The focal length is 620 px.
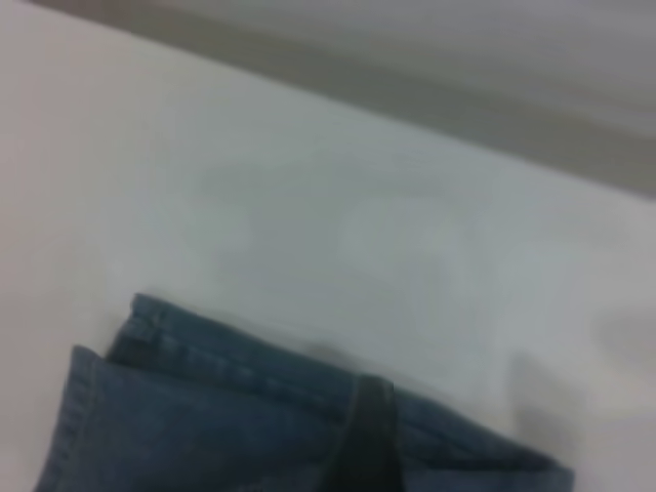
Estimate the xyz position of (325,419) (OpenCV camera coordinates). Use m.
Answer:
(0.002, 0.094, 0.348)

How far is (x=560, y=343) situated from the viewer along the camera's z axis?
0.333 metres

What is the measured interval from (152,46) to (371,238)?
0.238 metres

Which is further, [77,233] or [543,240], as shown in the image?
[77,233]

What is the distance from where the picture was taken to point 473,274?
358 millimetres

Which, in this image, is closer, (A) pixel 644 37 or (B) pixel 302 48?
(A) pixel 644 37

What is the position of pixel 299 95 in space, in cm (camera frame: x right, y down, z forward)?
(-1.6, -10.7, 42.9)

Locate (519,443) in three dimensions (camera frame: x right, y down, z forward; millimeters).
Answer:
(102, 100, 328)

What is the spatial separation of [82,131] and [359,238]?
23.3 centimetres

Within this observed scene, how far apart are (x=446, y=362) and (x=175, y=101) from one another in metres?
0.264

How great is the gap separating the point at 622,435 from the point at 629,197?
5.03 inches

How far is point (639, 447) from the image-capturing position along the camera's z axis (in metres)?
0.308

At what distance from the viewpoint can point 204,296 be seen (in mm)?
404

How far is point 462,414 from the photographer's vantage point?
34.0 cm

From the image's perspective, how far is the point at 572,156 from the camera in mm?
365

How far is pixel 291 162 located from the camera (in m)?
0.413

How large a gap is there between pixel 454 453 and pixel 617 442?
80 millimetres

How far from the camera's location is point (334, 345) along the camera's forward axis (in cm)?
37.2

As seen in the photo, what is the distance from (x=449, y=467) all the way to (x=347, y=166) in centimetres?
19.0

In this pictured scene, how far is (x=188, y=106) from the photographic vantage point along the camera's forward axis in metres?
0.447
